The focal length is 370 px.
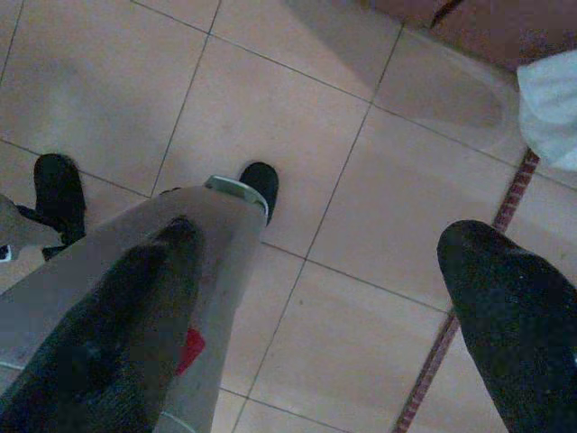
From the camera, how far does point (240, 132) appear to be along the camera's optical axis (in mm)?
605

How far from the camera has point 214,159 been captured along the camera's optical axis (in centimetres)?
60.9

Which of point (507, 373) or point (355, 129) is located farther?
point (355, 129)

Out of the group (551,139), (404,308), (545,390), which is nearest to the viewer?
(545,390)

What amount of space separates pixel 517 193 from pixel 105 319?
71.1 cm

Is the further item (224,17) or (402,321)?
(402,321)

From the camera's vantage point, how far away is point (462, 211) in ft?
2.08

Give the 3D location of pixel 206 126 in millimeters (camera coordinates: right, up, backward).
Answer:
(-132, 139, -602)

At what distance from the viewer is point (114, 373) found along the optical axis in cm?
5.7

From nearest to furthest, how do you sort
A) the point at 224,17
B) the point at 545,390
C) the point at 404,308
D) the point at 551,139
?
the point at 545,390 < the point at 551,139 < the point at 224,17 < the point at 404,308

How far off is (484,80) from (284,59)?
33.1 centimetres

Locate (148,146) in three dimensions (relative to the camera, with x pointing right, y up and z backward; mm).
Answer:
(-229, 107, -604)

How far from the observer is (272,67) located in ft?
1.94

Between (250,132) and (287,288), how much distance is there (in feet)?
0.91

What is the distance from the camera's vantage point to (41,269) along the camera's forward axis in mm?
130

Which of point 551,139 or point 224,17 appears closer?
point 551,139

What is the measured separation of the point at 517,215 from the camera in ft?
2.09

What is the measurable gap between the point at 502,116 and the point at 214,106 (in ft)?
1.58

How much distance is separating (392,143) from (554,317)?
58.2 centimetres

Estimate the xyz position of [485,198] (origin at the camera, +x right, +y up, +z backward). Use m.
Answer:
(0.344, 0.023, -0.631)

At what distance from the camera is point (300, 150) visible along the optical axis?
61.3 cm

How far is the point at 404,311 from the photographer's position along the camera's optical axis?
0.66m

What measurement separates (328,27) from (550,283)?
60.3 centimetres
